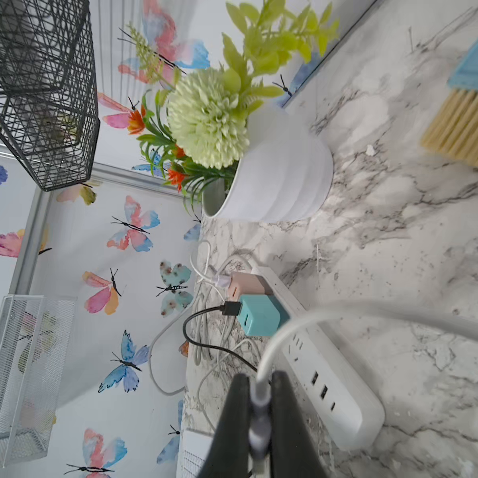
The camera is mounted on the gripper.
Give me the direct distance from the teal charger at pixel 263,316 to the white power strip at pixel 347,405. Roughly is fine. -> Straight line: 10 centimeters.
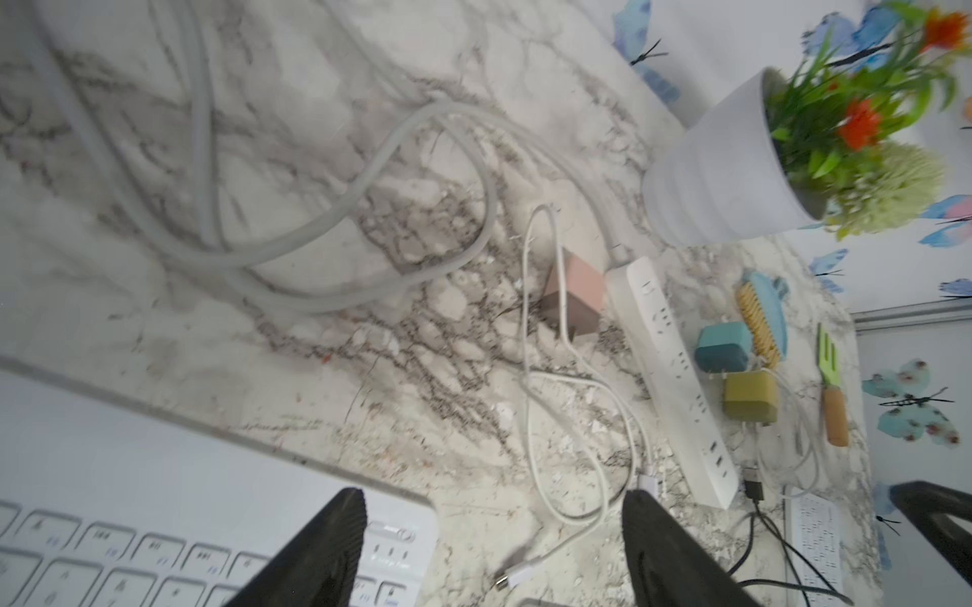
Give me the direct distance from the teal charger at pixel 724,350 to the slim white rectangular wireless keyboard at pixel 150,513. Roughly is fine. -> Straight line: 42 centimeters.
